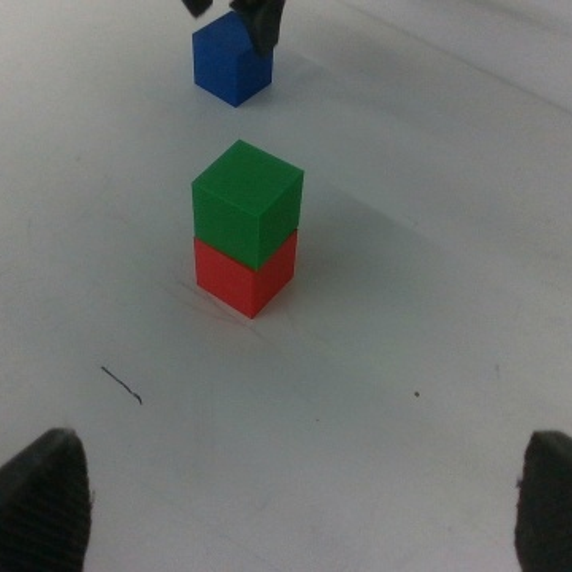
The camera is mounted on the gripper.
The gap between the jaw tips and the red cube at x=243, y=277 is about 35.4 cm.
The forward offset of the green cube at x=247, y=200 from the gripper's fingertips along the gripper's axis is 31.0 cm.
